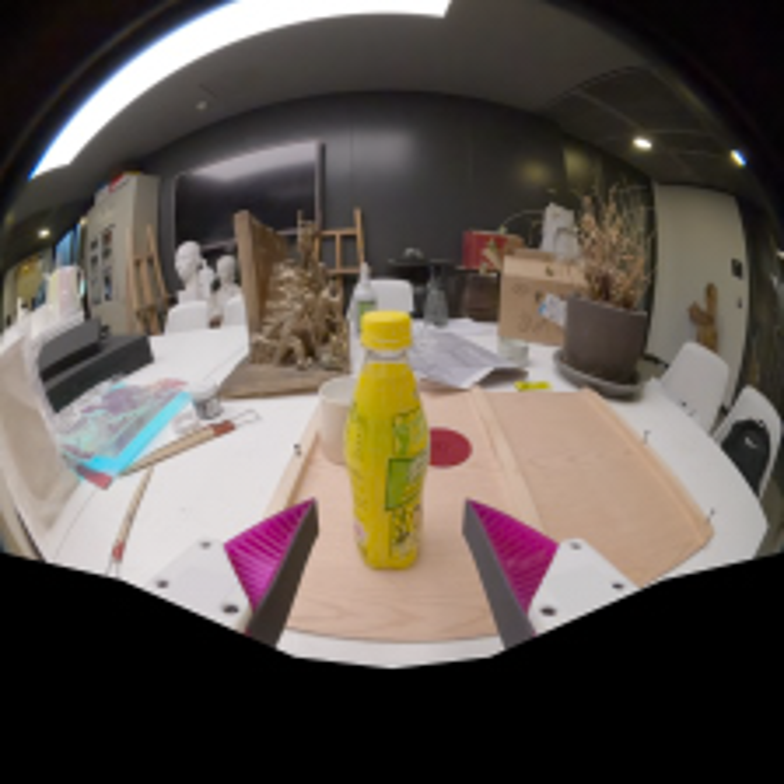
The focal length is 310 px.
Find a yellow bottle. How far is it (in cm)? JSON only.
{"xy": [386, 435], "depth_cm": 19.0}
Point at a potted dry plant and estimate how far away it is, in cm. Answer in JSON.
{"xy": [607, 330], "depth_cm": 53.5}
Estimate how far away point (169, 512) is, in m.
0.288
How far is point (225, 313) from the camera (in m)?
1.475
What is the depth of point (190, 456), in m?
0.397
